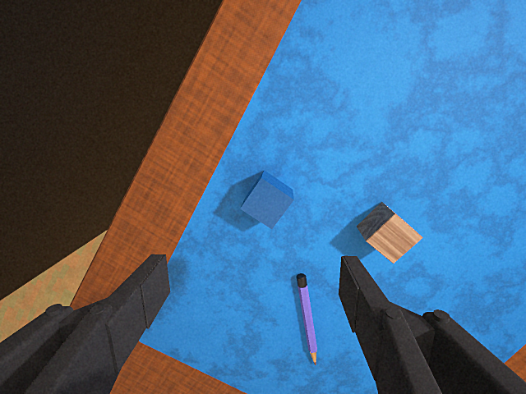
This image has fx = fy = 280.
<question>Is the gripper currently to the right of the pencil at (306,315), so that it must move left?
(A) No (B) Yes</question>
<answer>(A)</answer>
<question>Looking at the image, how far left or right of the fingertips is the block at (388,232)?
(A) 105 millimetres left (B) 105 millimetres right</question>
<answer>(B)</answer>
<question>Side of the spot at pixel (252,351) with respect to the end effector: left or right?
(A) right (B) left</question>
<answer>(B)</answer>
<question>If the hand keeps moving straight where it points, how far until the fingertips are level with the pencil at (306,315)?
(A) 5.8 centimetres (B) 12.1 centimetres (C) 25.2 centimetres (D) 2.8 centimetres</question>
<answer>(B)</answer>
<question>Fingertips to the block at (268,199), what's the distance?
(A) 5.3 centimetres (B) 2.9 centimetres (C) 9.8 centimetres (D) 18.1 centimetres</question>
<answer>(C)</answer>
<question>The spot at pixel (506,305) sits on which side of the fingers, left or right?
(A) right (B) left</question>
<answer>(A)</answer>
